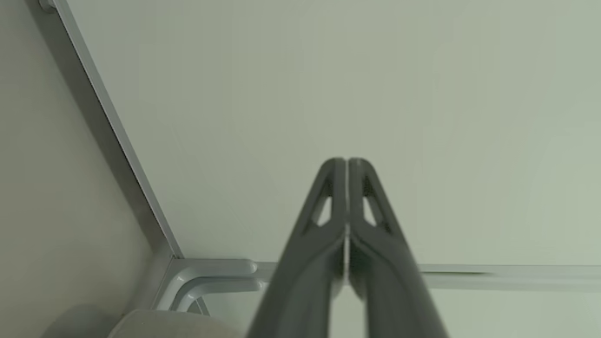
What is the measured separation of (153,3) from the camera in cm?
56.9

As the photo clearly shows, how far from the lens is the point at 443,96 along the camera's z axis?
0.592 metres

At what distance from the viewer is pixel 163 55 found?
617 millimetres

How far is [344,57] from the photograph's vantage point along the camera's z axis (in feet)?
1.898

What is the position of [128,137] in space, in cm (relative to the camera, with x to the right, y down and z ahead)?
(-28.6, -5.4, 72.5)

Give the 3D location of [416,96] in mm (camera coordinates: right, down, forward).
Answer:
(169, -106, 600)

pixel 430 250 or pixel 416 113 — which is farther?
pixel 430 250

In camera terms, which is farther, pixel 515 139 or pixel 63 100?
pixel 63 100

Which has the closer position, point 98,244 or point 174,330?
point 174,330

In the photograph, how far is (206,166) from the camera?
74.4 cm

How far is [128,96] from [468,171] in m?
0.552

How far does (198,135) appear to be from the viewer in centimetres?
70.1

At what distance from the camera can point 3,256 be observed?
1.938 feet

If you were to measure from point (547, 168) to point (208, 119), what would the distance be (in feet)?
1.780

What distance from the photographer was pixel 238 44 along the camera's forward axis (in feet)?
1.937

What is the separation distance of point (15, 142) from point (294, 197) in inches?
16.70

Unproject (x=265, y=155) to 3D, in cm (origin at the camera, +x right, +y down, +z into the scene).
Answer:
(-5.7, -2.3, 70.9)

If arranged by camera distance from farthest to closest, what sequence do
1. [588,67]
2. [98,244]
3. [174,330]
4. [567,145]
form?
[98,244] > [174,330] > [567,145] > [588,67]

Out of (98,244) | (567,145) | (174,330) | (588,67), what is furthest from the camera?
(98,244)

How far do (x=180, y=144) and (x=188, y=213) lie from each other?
0.543 ft

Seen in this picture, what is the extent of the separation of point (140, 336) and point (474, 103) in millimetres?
608

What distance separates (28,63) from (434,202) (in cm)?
66.8

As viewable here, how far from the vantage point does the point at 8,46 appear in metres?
0.590
